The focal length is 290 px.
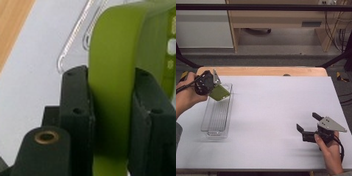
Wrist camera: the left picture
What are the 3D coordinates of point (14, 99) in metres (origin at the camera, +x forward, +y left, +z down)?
(0.344, 0.087, 0.013)

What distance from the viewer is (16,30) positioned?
374 mm

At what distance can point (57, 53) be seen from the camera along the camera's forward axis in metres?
0.313

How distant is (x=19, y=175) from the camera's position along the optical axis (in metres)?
0.059

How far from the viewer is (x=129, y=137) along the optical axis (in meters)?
0.093

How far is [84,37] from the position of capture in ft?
0.959

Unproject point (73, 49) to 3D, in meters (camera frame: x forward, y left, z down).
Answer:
(0.301, 0.015, -0.040)

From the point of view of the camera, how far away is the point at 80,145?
80 mm

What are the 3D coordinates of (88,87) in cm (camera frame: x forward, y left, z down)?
(9.5, 0.0, 0.0)

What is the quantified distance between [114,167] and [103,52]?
1.48 inches

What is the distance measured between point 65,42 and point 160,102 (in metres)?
0.234

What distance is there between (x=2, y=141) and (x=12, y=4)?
176mm

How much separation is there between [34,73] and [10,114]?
0.060 m

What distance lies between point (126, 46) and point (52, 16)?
0.244 meters

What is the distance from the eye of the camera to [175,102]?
244 mm

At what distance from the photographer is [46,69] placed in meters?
0.319

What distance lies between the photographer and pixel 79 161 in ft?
0.265
